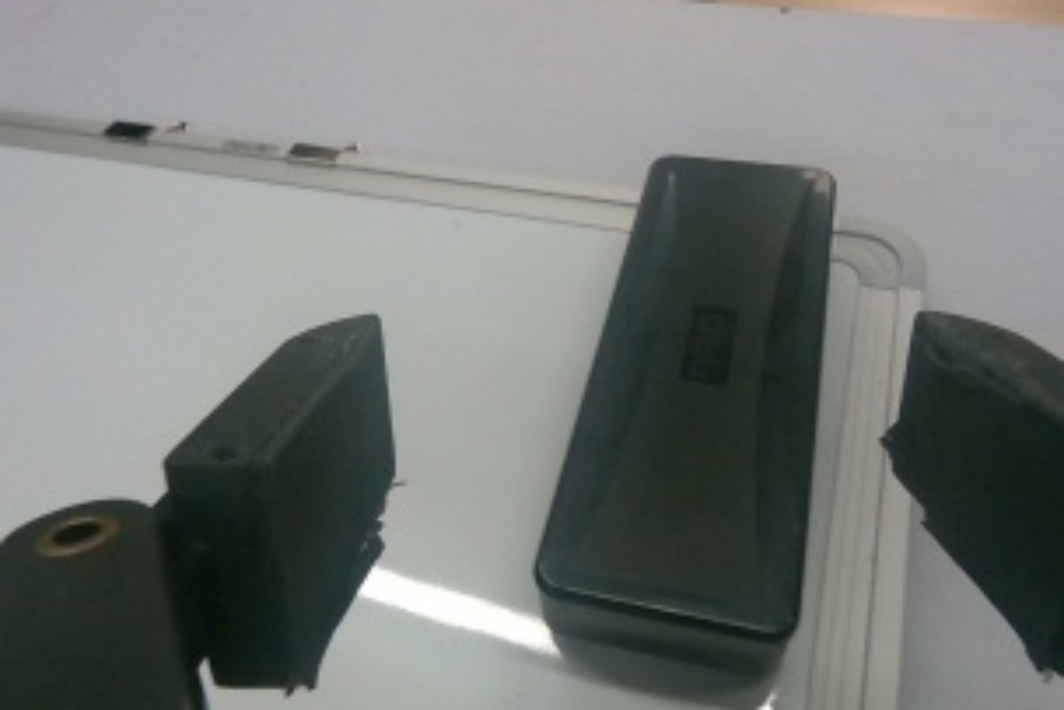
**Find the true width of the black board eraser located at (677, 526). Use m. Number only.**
0.048

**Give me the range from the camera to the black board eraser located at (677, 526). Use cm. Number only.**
14.7

